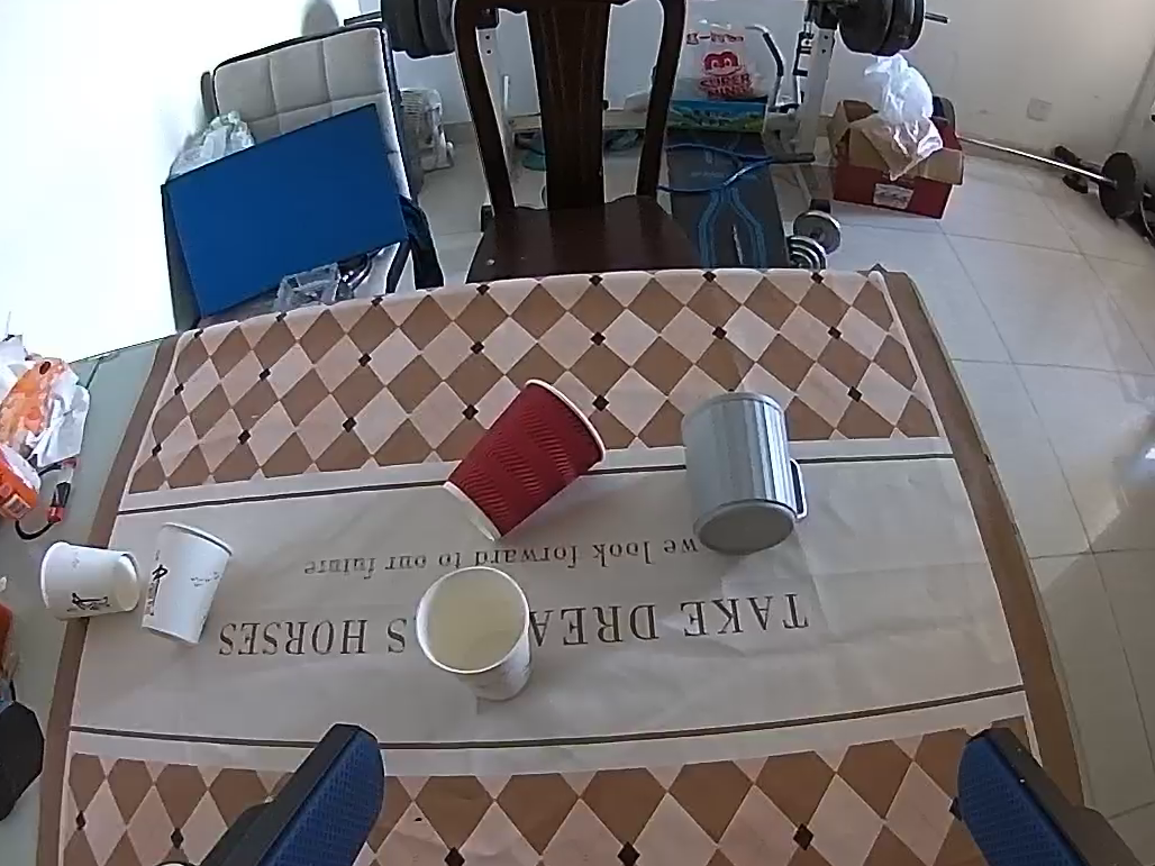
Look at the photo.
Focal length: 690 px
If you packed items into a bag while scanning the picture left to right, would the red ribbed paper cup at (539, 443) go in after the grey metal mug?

no

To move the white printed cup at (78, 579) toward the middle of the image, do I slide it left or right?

right

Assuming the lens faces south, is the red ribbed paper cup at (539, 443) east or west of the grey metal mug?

east

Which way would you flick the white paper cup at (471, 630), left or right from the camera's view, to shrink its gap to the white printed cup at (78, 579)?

left

